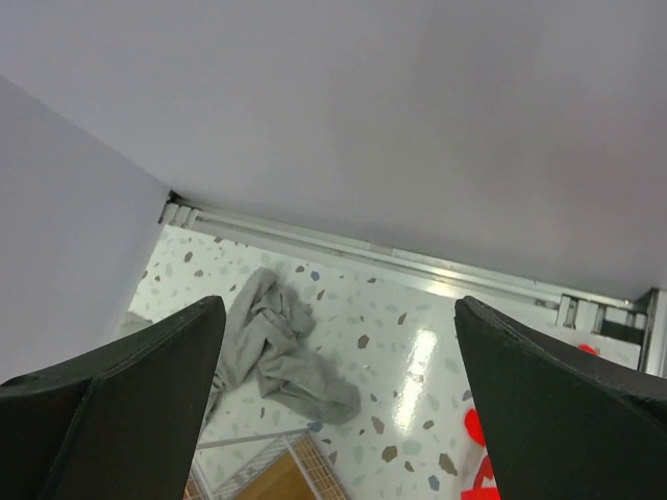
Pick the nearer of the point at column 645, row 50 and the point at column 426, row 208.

the point at column 645, row 50

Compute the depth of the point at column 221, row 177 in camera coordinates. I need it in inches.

22.4 inches

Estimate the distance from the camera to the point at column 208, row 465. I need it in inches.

21.8 inches

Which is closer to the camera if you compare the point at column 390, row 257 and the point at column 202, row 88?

the point at column 202, row 88

